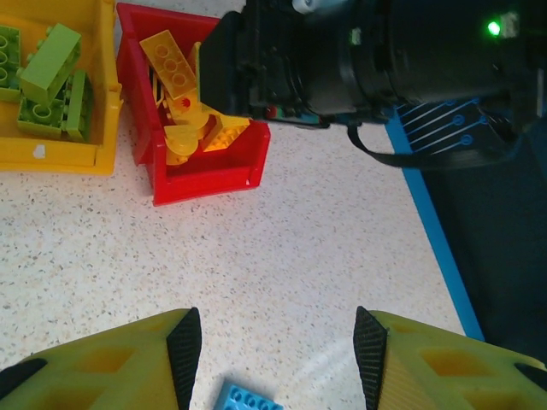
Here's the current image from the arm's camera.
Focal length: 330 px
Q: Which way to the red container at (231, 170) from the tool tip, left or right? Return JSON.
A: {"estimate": "left"}
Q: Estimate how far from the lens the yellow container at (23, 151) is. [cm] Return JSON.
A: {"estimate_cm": 25.7}
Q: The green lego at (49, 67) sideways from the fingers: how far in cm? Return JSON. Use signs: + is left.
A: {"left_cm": 18.8}
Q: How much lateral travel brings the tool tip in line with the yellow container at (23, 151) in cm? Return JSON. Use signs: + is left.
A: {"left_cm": 20.0}
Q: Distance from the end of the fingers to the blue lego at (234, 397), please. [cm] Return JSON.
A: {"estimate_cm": 26.1}
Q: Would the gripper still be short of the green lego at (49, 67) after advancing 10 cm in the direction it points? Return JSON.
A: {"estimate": true}
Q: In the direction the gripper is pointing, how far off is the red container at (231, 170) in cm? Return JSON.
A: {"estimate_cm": 25.8}
